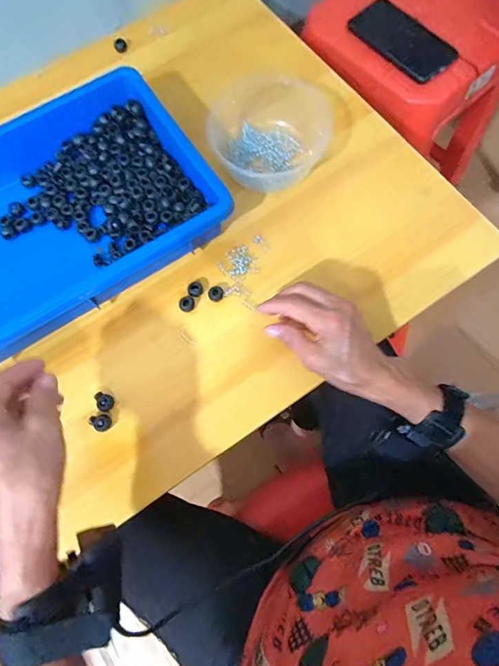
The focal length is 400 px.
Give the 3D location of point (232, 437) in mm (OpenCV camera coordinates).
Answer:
(-18, 106, 400)

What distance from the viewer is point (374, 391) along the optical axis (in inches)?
14.11

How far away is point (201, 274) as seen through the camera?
0.447 metres

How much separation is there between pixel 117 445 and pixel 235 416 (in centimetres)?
12.1

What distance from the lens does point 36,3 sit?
0.505 m

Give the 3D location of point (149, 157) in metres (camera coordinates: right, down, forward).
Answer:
(-0.120, -0.210, 0.476)

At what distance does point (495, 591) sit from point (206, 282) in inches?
13.95

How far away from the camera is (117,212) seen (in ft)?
1.476

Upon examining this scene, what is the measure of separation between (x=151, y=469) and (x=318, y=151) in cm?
38.8

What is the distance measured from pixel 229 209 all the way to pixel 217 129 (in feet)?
0.437

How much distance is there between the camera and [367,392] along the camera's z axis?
360 millimetres

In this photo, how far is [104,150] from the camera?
0.481 metres

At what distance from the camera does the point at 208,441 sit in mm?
398

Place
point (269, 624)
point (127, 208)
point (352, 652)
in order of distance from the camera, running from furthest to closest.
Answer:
point (127, 208) → point (269, 624) → point (352, 652)

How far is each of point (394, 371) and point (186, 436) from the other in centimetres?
21.3

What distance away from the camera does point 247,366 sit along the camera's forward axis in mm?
417

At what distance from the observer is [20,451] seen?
262 mm

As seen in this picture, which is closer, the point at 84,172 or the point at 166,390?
the point at 166,390

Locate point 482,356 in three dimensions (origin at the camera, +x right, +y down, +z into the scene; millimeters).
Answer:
(507, 52, 859)

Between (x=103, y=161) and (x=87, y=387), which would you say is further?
(x=103, y=161)

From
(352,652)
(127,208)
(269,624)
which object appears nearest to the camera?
(352,652)

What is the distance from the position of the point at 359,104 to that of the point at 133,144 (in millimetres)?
284
